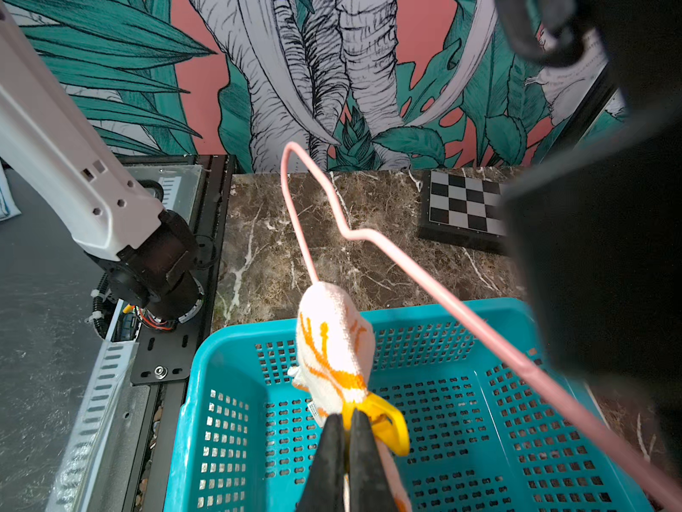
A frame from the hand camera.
When you look at this photo, can you tell me which of the two, the spot at <501, 154> or the spot at <2, 69>, is positioned farther away from the camera that took it?

the spot at <501, 154>

Please determine whether the spot at <542, 481> is closer to the camera than the spot at <469, 222>. Write 1 for yes and 0 for no.

1

Give the depth of the spot at <288, 279> relative to the camera.

0.430 m

Could you work out the distance between the spot at <469, 222> and the spot at <501, 154>?

0.290 m

What's the z-distance of the spot at <82, 27> from the camera?

0.408 m

